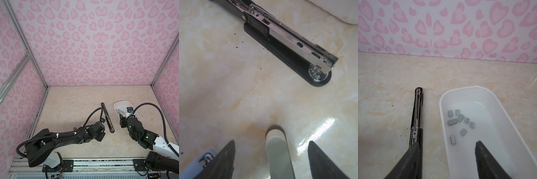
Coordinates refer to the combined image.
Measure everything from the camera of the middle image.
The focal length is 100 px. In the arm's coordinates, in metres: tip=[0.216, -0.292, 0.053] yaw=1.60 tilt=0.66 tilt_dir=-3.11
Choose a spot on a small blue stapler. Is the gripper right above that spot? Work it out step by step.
Small blue stapler: at (204, 161)
Spot straight below the gripper: (269, 136)
Error right in the image ~ -0.079 m
Error up in the image ~ -0.024 m
Image right, in the arm's axes = (cos(yaw), sin(yaw)) = (cos(1.60), sin(1.60)) = (-0.029, 1.000)
Image up, in the arm's axes = (-sin(yaw), cos(yaw)) = (-1.000, -0.029)
Move = error right * image right + error up * image up = -0.079 * (-0.029, 1.000) + (-0.024) * (-1.000, -0.029) = (0.026, -0.078) m
Goal = tip + move = (0.216, -0.292) + (0.026, -0.078) = (0.242, -0.370) m
Length of the move = sqrt(0.026**2 + (-0.078)**2) = 0.082 m
Lined up (within 0.02 m)? 0.082 >= 0.02, so no
